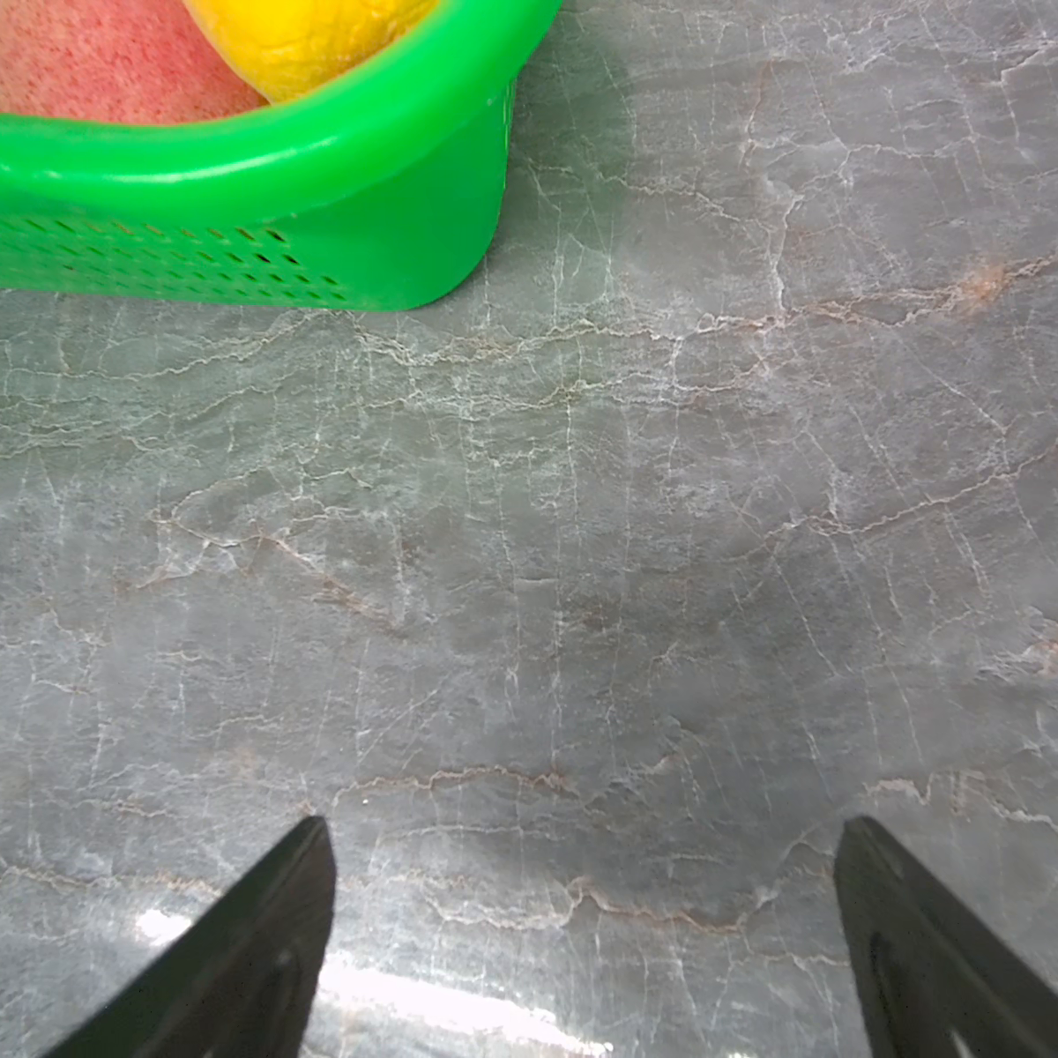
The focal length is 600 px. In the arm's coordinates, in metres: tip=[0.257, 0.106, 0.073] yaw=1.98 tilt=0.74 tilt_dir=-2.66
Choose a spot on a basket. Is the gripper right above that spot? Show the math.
Basket: at (328, 200)
Going straight down, the gripper lands at: (596, 795)
Gap right in the picture ≈ -0.042 m
Gap up in the picture ≈ 0.099 m
Picture right, in the arm's axes = (cos(yaw), sin(yaw)) = (cos(1.98), sin(1.98)) = (-0.398, 0.917)
Picture up, in the arm's axes = (-sin(yaw), cos(yaw)) = (-0.917, -0.398)
Move = gap right · picture right + gap up · picture up = -0.042 · (-0.398, 0.917) + 0.099 · (-0.917, -0.398) = (-0.074, -0.078) m
Goal = tip + move = (0.257, 0.106) + (-0.074, -0.078) = (0.183, 0.028) m
Length of the move = √((-0.074)² + (-0.078)²) = 0.108 m
Lined up (within 0.02 m)? 0.108 ≥ 0.02, so no
